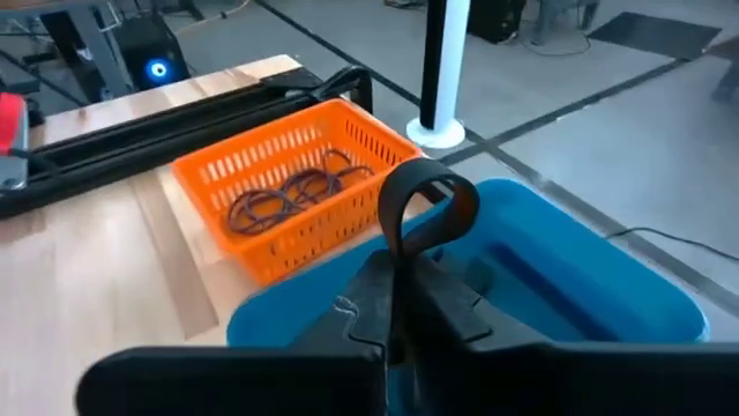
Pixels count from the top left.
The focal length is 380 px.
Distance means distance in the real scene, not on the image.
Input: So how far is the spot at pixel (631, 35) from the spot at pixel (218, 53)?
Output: Estimated: 310.5 centimeters.
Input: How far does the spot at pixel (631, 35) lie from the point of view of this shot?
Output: About 282.4 centimeters.
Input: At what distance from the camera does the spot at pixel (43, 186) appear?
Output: Maybe 32.0 centimeters.
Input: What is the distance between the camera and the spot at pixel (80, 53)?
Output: Close to 219.6 centimeters.
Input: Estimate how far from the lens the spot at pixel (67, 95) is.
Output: Its depth is about 202.2 centimeters.
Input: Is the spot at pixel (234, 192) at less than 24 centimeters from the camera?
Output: No
